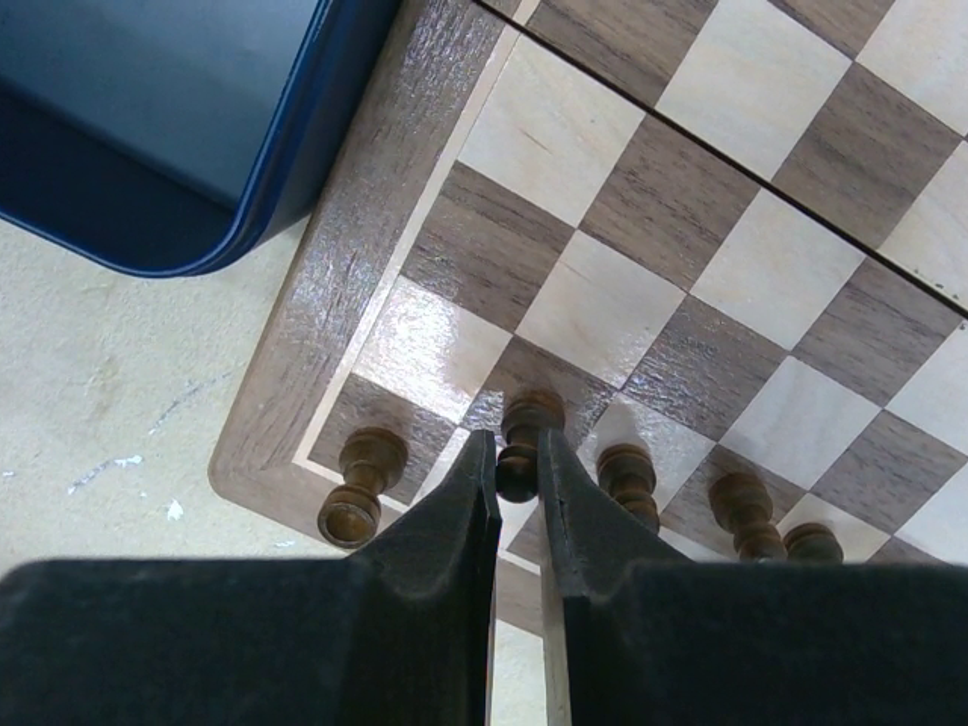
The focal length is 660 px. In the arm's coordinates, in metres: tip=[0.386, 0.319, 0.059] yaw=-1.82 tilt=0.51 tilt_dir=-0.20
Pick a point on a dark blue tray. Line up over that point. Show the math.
Dark blue tray: at (136, 127)
Where the gripper would land: (521, 403)
Error right in the picture ≈ -0.097 m
Error up in the picture ≈ 0.066 m
Picture right, in the arm's axes = (cos(yaw), sin(yaw)) = (cos(-1.82), sin(-1.82)) = (-0.247, -0.969)
Picture up, in the arm's axes = (-sin(yaw), cos(yaw)) = (0.969, -0.247)
Move = error right * picture right + error up * picture up = -0.097 * (-0.247, -0.969) + 0.066 * (0.969, -0.247) = (0.088, 0.078) m
New position = tip + move = (0.386, 0.319) + (0.088, 0.078) = (0.474, 0.397) m
Distance to move = sqrt(0.088^2 + 0.078^2) = 0.118 m
Already lined up (within 0.02 m)? 0.118 >= 0.02, so no
